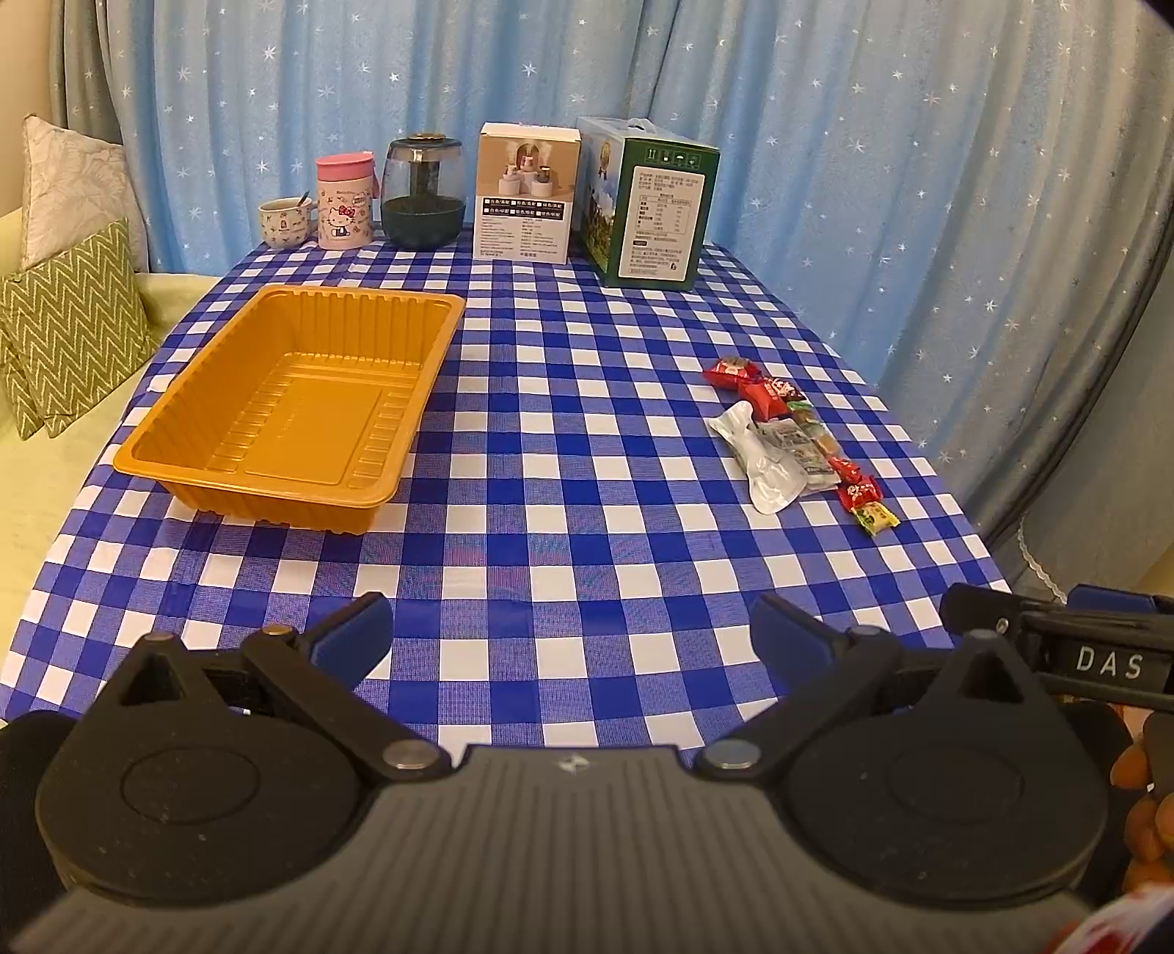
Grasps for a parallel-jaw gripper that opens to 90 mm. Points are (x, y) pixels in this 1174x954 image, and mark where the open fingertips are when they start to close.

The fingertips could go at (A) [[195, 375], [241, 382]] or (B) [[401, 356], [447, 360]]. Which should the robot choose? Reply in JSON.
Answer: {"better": "A", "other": "too_narrow"}

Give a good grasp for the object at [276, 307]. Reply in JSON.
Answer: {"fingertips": [[409, 390], [462, 392]]}

